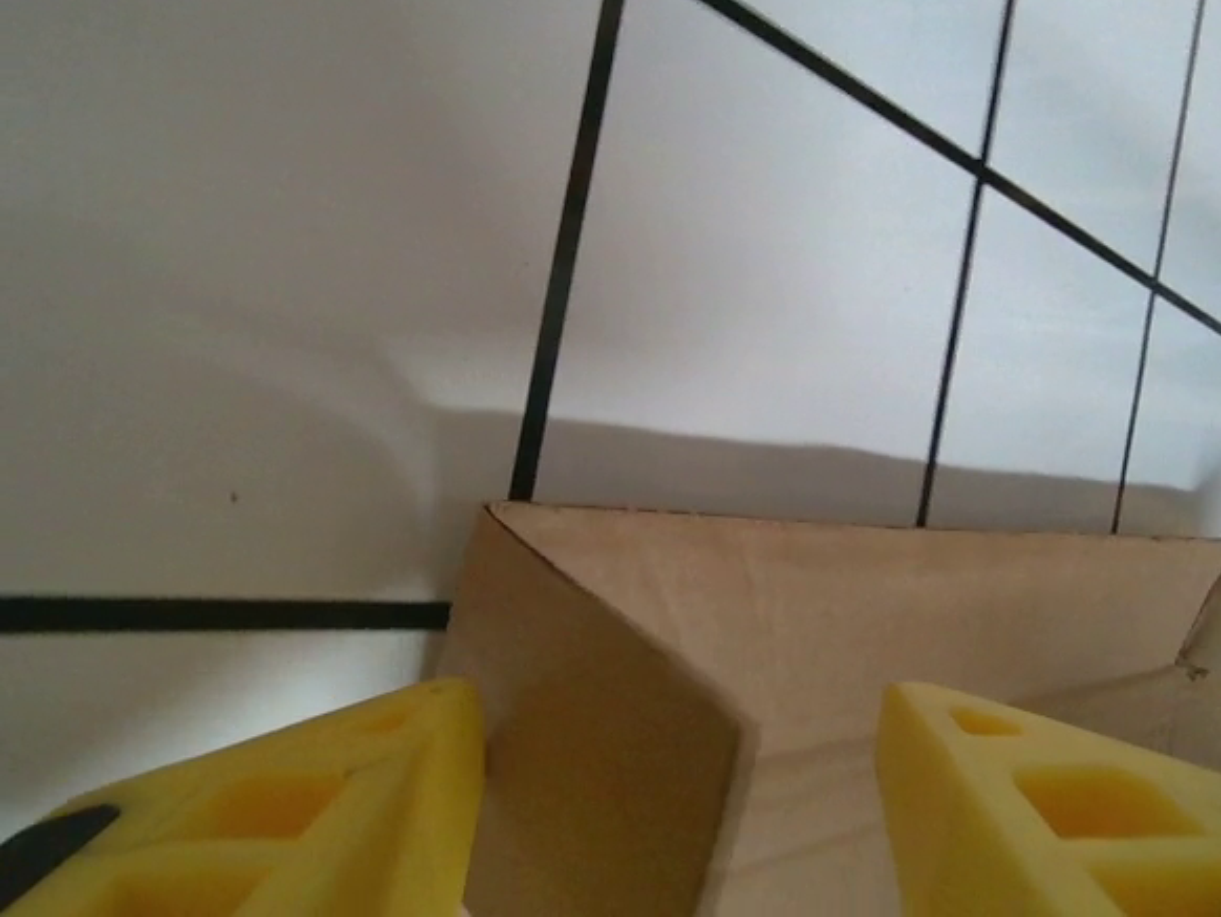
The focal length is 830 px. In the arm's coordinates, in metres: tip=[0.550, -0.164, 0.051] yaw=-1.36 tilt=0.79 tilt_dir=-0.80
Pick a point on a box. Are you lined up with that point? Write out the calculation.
Box: at (636, 691)
Spot straight below the gripper: (517, 639)
Offset right in the image ≈ -0.010 m (measured parallel to the ground, though from here the point appears right of the landing spot)
Offset up in the image ≈ 0.008 m (measured parallel to the ground, though from here the point appears below the landing spot)
Image right, in the arm's axes = (cos(yaw), sin(yaw)) = (cos(-1.36), sin(-1.36)) = (0.209, -0.978)
Image up, in the arm's axes = (-sin(yaw), cos(yaw)) = (0.978, 0.209)
Move = offset right × image right + offset up × image up = -0.010 × (0.209, -0.978) + 0.008 × (0.978, 0.209) = (0.006, 0.011) m
Target = tip + move = (0.550, -0.164) + (0.006, 0.011) = (0.556, -0.153) m
Length of the move = √(0.006² + 0.011²) = 0.013 m
Lined up (within 0.02 m)? 0.013 < 0.02, so yes
